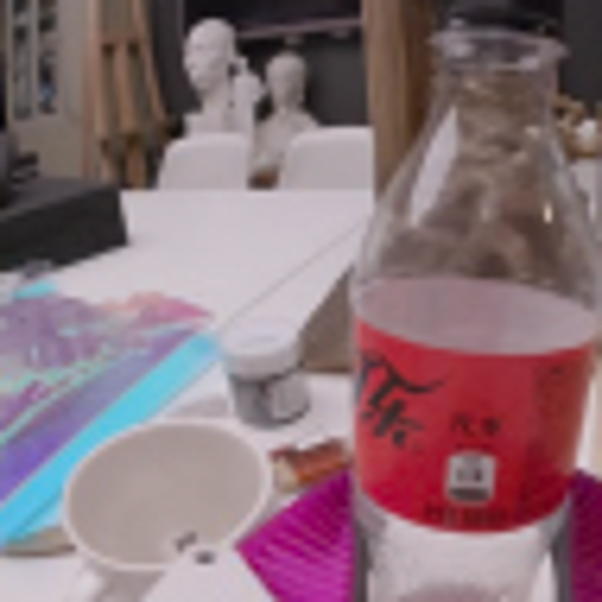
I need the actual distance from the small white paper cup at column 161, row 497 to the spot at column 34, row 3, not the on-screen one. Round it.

344 cm

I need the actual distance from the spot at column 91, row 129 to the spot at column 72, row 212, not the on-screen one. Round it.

193 cm

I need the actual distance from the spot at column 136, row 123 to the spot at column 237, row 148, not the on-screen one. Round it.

112 cm

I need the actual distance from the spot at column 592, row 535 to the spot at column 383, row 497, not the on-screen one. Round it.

5 cm

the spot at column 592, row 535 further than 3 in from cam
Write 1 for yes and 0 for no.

1

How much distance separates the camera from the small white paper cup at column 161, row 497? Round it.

24 cm

